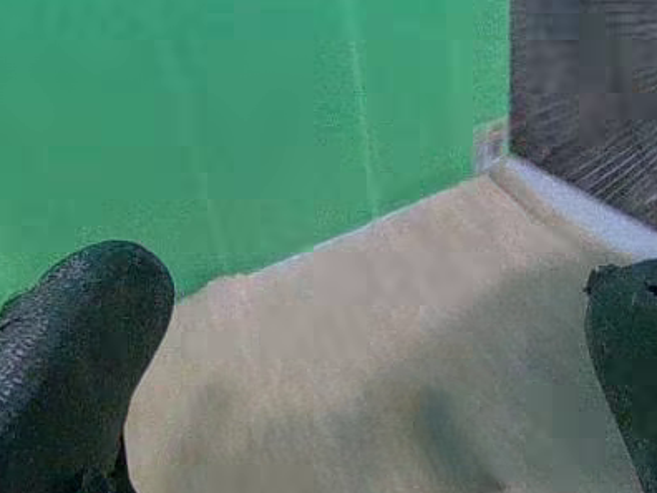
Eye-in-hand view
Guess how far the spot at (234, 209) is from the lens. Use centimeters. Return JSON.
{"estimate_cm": 31.4}

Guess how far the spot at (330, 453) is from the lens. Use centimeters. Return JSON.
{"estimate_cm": 24.0}

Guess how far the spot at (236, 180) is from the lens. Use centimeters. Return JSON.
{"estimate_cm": 30.7}

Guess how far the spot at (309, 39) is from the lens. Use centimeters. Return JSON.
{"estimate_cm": 28.9}

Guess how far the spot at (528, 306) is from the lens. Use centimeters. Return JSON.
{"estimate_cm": 28.4}

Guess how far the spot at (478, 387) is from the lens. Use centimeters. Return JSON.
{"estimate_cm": 25.3}

